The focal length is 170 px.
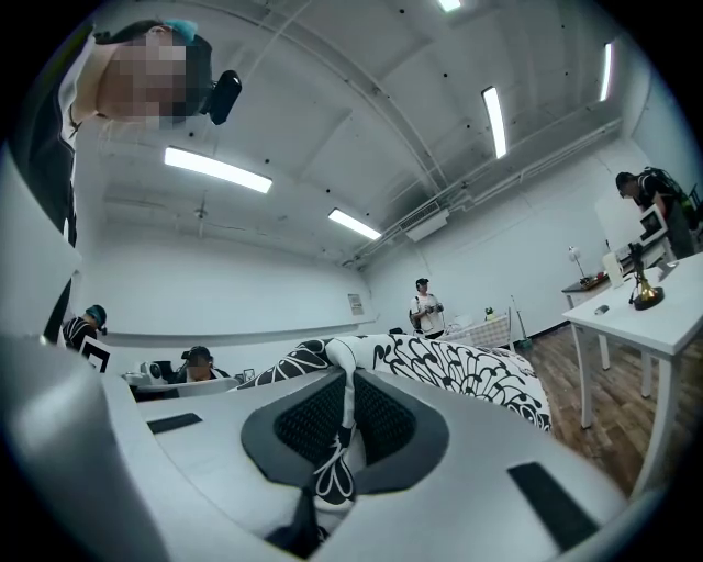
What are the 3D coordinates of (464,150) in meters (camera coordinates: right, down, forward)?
(2.211, -2.590, 2.314)

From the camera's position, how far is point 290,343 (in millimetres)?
2676

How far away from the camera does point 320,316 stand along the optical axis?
10.773ft

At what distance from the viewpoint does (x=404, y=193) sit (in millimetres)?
3119

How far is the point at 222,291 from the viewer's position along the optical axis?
215.0 centimetres

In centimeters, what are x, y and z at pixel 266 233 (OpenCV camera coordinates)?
(-153.4, -91.1, 273.5)

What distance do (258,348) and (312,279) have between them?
5.817 feet

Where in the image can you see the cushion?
[461, 368]

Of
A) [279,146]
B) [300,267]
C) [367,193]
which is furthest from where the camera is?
[300,267]

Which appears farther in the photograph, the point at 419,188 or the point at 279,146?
the point at 419,188

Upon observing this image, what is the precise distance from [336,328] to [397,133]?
12.348ft

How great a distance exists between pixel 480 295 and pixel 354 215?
3169 mm

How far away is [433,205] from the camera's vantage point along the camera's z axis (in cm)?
286.0

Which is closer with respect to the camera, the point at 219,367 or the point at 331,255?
the point at 219,367

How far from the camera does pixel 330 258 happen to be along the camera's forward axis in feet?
13.520

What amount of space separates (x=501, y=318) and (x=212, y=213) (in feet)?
14.252

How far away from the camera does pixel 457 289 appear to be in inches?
128.90

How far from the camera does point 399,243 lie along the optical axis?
4.270 m
